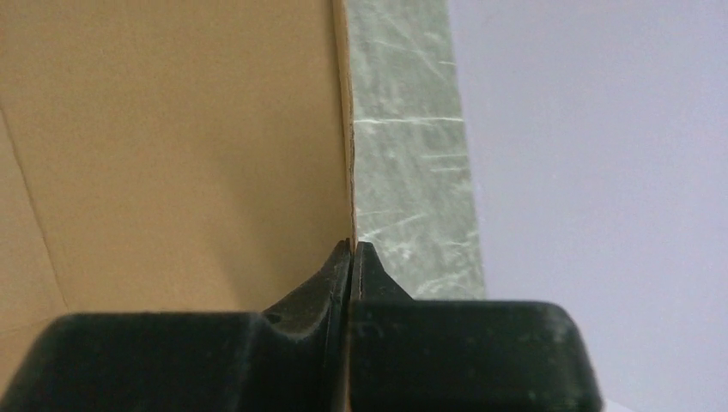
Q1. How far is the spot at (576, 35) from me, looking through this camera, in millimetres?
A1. About 353 mm.

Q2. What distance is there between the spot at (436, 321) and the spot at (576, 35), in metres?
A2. About 0.410 m.

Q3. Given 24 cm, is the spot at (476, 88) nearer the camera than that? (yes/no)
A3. No.

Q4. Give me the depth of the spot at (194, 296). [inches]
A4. About 8.3 in.

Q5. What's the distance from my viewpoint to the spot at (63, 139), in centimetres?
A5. About 19.0 cm.

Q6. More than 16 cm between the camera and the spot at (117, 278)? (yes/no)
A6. Yes.

